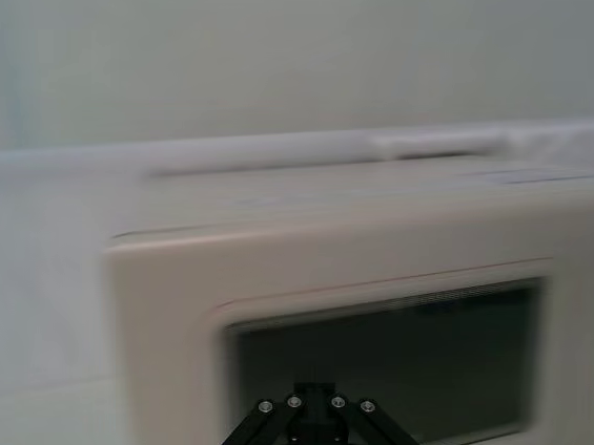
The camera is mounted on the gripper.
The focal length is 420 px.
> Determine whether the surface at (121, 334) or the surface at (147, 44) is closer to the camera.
surface at (121, 334)
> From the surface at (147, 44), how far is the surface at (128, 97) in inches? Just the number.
2.8
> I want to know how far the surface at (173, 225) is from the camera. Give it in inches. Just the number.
9.2
